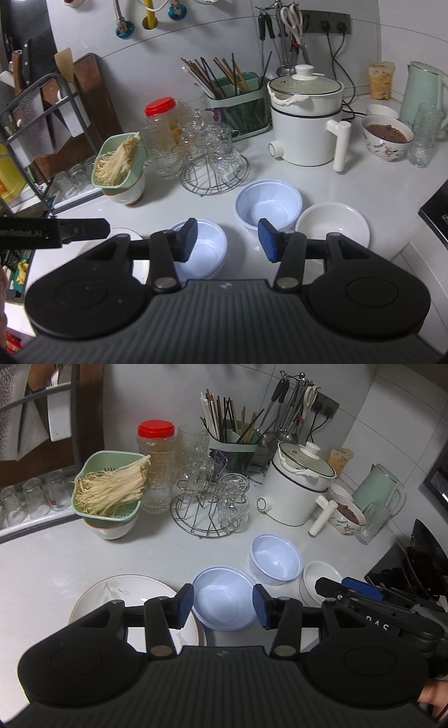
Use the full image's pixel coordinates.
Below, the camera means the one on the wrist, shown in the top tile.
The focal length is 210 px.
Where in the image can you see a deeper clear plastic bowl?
(269, 207)

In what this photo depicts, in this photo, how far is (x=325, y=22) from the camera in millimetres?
522

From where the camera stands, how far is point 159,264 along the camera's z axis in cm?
6.5

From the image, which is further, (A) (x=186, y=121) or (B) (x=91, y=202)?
(B) (x=91, y=202)

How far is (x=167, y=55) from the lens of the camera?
50.9cm

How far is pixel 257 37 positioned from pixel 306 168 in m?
0.42

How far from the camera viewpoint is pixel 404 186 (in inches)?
13.27

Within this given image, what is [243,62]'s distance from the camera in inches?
22.64

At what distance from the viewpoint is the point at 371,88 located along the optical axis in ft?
2.26

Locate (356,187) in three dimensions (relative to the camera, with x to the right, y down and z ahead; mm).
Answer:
(273, 34, 375)

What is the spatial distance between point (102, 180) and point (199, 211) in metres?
0.24

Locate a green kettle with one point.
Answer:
(423, 92)

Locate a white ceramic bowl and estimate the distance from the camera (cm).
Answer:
(333, 224), 30.9 cm

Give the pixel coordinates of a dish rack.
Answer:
(44, 113)

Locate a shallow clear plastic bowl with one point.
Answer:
(204, 252)

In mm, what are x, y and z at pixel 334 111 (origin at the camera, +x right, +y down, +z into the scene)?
(221, -123, 368)

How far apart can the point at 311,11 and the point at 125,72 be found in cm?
63.2

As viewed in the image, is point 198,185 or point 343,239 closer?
point 343,239

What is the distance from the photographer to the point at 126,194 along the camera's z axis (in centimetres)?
41.5

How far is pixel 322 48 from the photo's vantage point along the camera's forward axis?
1.932 ft

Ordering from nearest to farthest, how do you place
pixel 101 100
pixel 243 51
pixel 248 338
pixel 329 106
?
pixel 248 338 → pixel 329 106 → pixel 101 100 → pixel 243 51

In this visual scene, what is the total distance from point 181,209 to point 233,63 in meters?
0.35
